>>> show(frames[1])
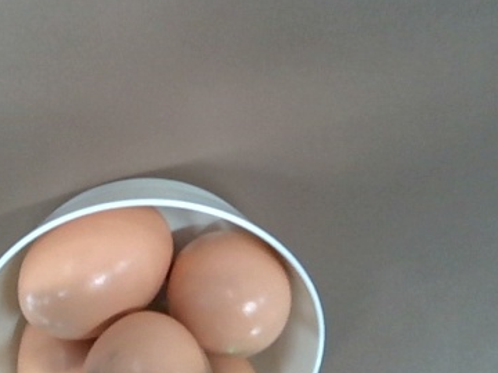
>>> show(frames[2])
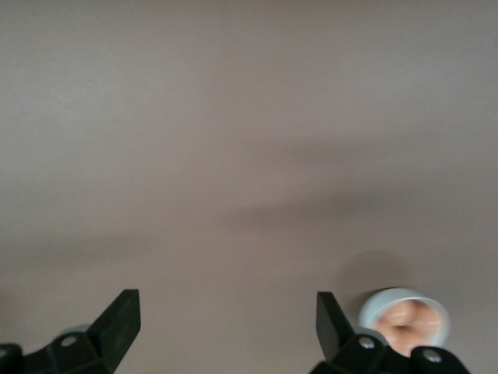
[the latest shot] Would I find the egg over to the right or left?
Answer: right
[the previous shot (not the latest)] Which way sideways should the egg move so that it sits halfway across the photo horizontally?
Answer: right
